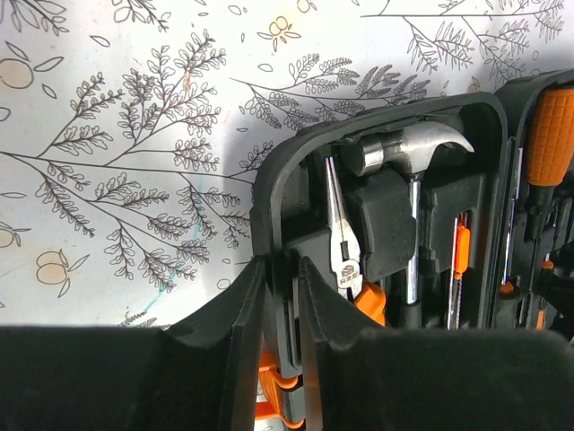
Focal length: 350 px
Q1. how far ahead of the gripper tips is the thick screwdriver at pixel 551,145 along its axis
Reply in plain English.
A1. Roughly 9.1 cm ahead of the tips.

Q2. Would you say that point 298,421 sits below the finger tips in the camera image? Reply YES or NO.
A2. YES.

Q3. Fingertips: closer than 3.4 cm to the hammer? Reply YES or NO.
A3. NO

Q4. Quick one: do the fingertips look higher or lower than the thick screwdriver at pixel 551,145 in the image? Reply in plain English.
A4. The fingertips are lower in the image.

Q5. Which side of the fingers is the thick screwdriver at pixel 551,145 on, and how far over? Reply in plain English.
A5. 16.8 cm right, more or less.

